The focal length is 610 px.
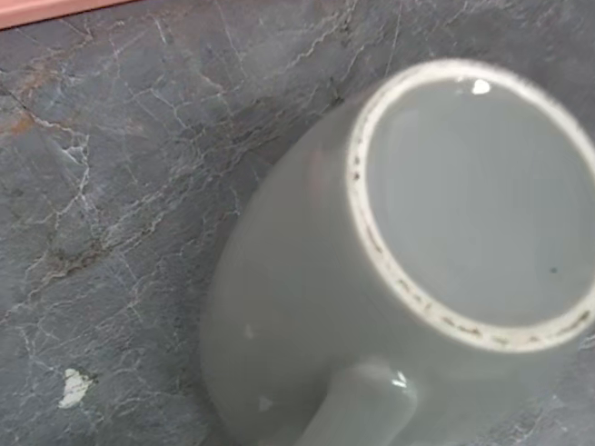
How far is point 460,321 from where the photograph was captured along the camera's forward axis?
3.85 inches

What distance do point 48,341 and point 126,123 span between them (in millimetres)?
75

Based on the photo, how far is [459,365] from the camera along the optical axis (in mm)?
99

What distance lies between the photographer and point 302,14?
0.817 feet

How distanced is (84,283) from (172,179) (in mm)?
45

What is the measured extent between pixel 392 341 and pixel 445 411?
0.018 m

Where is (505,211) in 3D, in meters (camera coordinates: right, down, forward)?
(0.037, -0.001, 0.112)

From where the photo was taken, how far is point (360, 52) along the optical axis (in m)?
0.249

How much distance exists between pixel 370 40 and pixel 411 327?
6.94 inches

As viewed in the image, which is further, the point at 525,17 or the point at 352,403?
the point at 525,17

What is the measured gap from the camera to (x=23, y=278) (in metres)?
0.181

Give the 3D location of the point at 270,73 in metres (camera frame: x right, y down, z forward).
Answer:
(-0.011, -0.051, 0.234)

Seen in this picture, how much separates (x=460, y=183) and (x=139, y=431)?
11.7 cm

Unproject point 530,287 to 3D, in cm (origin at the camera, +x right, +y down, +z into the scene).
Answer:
(3.9, 1.1, 10.5)

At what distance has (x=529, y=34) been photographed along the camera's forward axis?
27.6 centimetres

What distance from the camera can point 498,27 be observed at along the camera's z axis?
0.273 metres

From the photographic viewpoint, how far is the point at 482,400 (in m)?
0.106

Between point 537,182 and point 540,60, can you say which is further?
point 540,60

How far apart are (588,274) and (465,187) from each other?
25 mm

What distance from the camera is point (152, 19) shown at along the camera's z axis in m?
0.230
